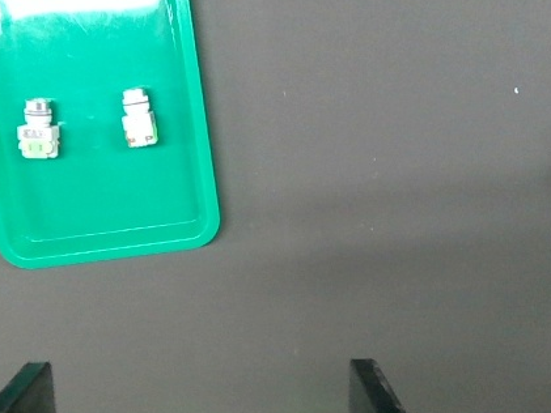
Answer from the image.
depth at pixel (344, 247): 0.63 meters
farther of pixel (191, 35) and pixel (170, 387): pixel (170, 387)
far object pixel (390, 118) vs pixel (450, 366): pixel (450, 366)
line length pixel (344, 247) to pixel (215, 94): 0.24 meters
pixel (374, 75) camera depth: 0.58 meters
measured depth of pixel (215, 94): 0.57 meters
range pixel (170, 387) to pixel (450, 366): 0.37 meters
